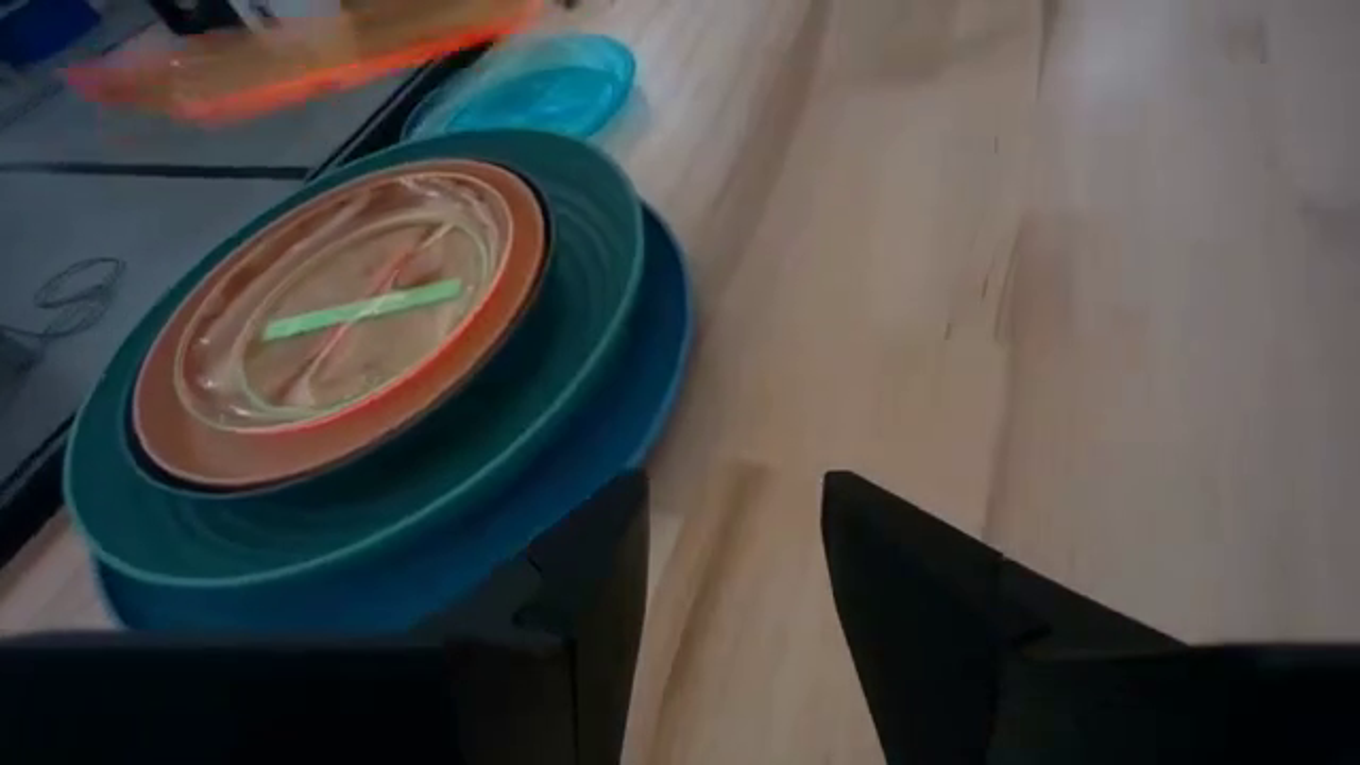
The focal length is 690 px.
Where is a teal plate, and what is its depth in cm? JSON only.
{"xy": [574, 268], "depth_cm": 28.8}
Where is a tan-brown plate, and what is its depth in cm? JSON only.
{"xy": [506, 287], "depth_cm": 27.3}
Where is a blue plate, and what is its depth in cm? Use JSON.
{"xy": [617, 434], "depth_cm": 24.1}
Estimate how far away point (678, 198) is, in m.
0.350
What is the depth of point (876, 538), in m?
0.083
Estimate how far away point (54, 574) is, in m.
0.290
